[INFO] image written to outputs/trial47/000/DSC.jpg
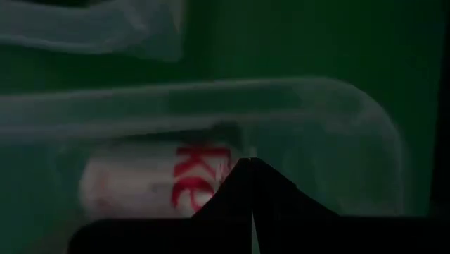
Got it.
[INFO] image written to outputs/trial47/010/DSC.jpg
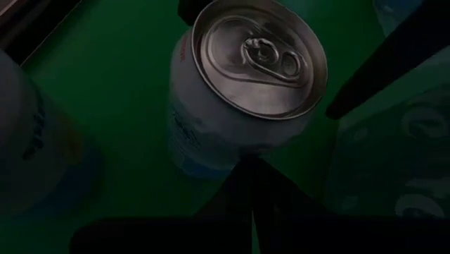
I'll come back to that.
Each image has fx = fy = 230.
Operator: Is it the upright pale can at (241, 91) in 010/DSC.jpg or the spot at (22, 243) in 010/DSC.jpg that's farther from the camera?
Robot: the spot at (22, 243) in 010/DSC.jpg
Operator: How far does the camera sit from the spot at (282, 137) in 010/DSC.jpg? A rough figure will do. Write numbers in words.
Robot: nine centimetres
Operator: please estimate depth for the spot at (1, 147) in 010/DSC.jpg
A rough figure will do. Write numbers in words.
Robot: seven centimetres
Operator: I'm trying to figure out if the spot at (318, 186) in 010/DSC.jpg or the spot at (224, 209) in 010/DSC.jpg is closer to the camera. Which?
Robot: the spot at (224, 209) in 010/DSC.jpg
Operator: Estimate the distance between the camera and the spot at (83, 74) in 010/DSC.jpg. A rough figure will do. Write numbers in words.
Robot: eighteen centimetres
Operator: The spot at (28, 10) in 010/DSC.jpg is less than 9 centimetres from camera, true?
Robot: nope
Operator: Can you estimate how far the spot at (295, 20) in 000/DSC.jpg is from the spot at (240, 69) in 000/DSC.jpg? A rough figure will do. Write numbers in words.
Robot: seven centimetres
